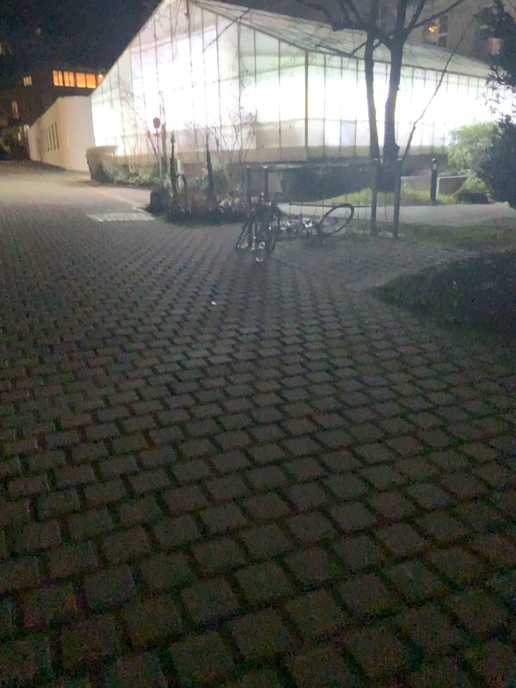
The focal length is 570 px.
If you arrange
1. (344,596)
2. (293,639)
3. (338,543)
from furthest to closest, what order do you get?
(338,543) → (344,596) → (293,639)

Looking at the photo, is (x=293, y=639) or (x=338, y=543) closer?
(x=293, y=639)

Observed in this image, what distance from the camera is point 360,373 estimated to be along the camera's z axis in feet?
12.9

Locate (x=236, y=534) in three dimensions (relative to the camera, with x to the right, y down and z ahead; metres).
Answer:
(-0.08, 0.78, 2.24)

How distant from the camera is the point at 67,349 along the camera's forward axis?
4.41m

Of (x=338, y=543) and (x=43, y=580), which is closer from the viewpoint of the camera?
(x=43, y=580)

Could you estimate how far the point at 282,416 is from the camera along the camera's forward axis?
128 inches

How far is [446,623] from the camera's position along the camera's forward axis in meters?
1.84

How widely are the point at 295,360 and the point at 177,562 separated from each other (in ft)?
7.33

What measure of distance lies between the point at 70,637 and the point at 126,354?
2.66 m

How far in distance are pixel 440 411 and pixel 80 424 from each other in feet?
6.79

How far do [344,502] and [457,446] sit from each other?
0.83 m

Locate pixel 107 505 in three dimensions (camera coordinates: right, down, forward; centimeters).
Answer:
(-63, 71, 242)

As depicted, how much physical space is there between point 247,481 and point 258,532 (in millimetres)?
365

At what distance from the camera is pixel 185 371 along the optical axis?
3.94 meters

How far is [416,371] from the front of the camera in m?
3.99

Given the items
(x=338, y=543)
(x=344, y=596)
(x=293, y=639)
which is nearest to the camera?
(x=293, y=639)

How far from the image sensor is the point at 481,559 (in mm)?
2135

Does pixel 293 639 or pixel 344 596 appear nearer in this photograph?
pixel 293 639

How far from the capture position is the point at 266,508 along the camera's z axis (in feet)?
7.93

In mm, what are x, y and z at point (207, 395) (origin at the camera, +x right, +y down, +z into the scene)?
(-309, 362, 3537)

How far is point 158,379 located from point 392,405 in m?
1.52

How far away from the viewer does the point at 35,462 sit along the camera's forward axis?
2771 mm
